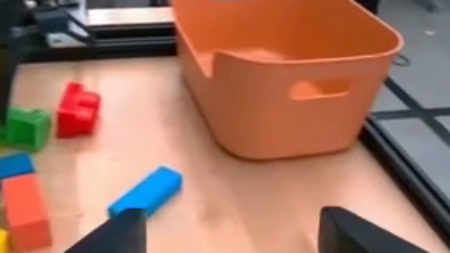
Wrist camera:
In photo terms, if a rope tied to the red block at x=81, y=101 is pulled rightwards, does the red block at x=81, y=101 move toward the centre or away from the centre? Toward the centre.
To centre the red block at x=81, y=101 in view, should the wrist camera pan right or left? Left.
